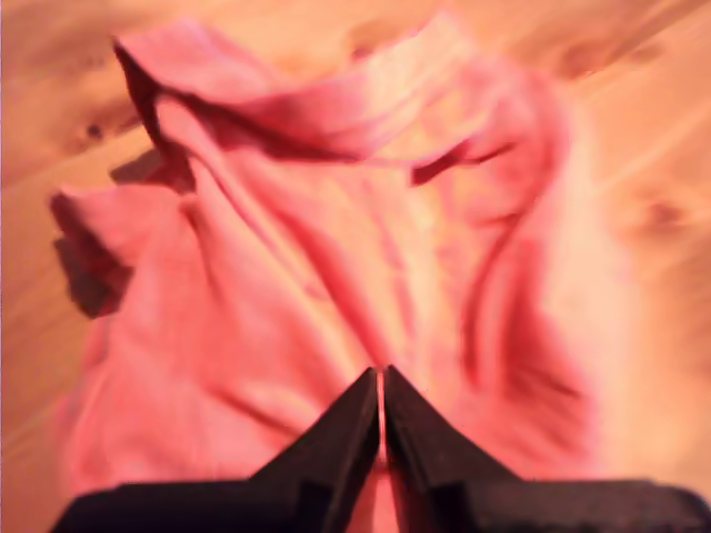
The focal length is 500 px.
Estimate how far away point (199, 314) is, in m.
0.191
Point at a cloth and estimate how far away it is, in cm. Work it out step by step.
Location: (393, 210)
Endpoints: (82, 259), (611, 241)
Size in the image = √((611 - 82)² + (259 - 241)²) = 529 px
Physical size ≈ 22.8 cm
Depth = focal length · physical size / size in the image = 500 · 22.8 / 529 = 21.6 cm
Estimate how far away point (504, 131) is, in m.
0.244
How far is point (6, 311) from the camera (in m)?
0.192
